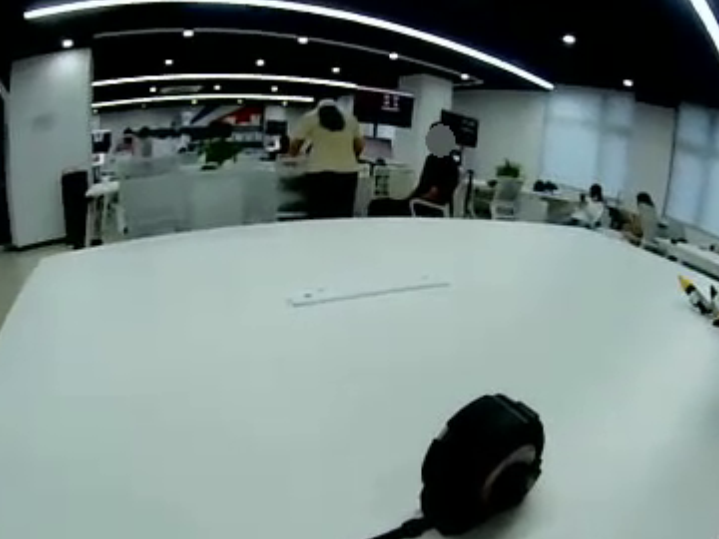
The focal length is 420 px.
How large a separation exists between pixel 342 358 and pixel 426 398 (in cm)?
10.7

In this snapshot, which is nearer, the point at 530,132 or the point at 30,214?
the point at 30,214

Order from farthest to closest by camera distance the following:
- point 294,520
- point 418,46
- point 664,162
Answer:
point 418,46 > point 664,162 > point 294,520

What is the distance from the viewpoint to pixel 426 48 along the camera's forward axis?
18.733 ft

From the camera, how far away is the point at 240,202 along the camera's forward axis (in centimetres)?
127.9

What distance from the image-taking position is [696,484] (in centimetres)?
25.4

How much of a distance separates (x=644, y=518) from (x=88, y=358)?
22.65 inches

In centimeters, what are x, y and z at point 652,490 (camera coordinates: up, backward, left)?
(-16.9, -25.5, -24.6)

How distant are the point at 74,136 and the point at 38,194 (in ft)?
2.64

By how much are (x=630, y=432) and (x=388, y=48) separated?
20.852 feet

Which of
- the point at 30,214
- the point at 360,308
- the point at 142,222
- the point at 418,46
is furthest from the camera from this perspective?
the point at 418,46

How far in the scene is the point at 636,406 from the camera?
37.4 cm

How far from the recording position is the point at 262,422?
334 millimetres

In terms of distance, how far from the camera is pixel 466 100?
726.7 centimetres

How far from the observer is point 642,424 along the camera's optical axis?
0.34 meters

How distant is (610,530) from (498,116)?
25.187ft

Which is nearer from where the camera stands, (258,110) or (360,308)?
(360,308)

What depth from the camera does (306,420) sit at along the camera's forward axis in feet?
1.11

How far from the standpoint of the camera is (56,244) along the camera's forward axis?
4210 mm

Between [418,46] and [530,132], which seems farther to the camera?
[530,132]

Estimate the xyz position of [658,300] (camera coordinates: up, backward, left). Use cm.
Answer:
(-3.4, -77.0, -65.6)

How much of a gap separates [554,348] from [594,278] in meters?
0.47

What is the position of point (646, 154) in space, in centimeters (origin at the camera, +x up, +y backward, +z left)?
(187.6, -493.3, -399.6)
